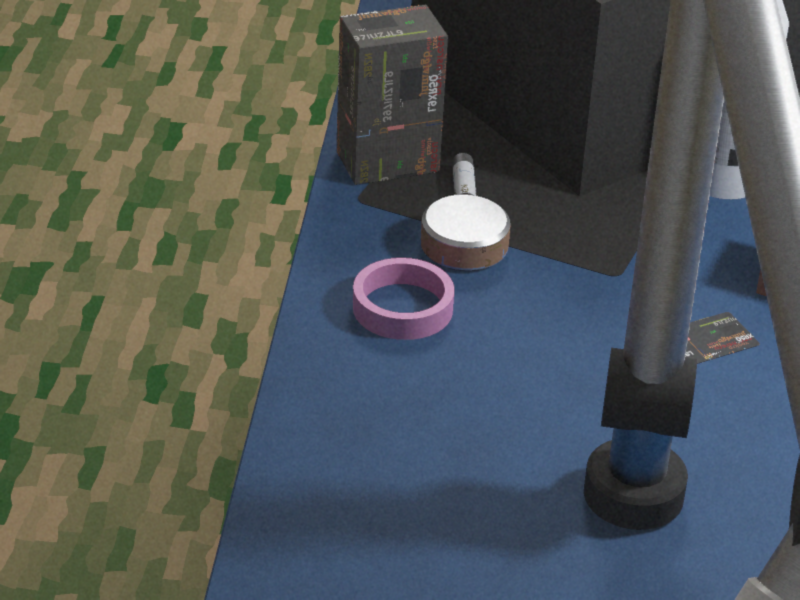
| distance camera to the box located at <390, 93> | 2.03 meters |
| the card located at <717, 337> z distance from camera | 1.91 meters |
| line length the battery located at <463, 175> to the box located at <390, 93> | 0.11 meters |
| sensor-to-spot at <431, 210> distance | 1.99 meters |
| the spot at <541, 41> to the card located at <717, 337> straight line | 0.36 meters |
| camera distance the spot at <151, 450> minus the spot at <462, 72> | 0.53 meters |
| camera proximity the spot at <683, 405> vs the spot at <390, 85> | the spot at <683, 405> |
